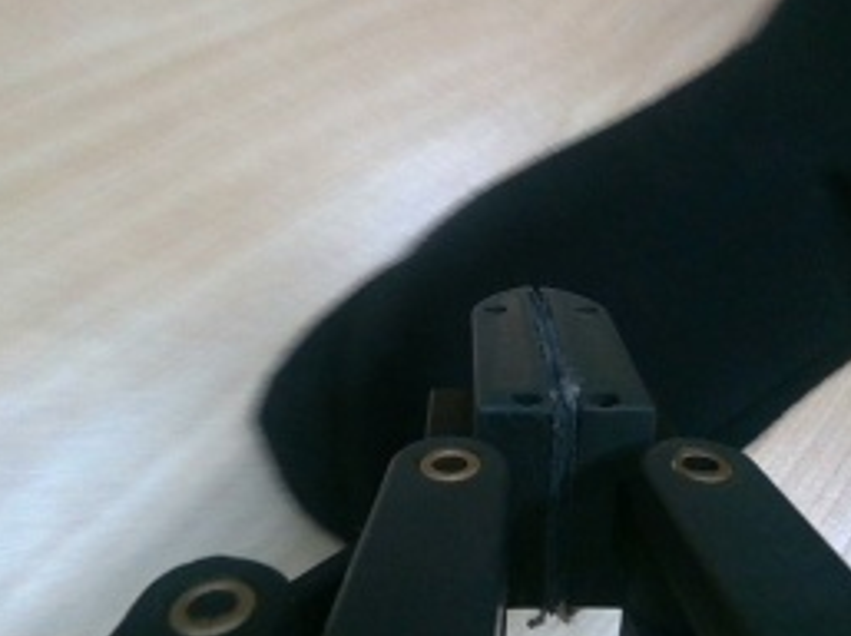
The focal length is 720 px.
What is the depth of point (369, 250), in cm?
17.2
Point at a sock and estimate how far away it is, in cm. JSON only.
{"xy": [763, 210], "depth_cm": 19.1}
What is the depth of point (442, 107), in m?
0.19
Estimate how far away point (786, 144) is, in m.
0.20
